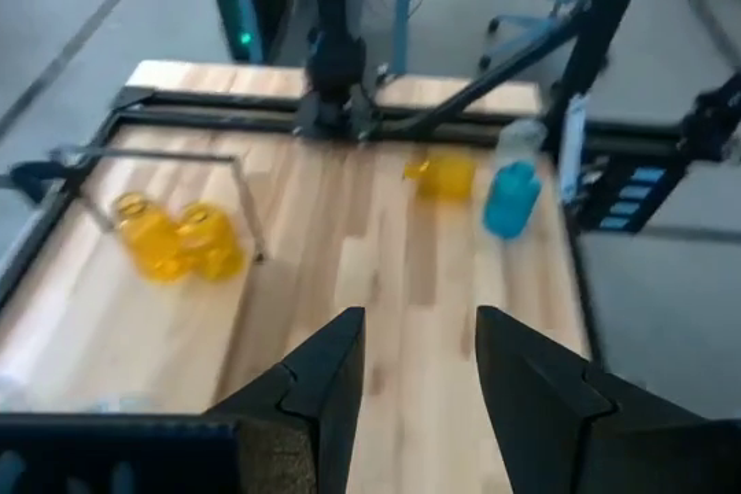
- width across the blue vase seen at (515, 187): 6.0 cm
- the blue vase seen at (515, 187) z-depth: 57.7 cm
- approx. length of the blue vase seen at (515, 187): 10.9 cm
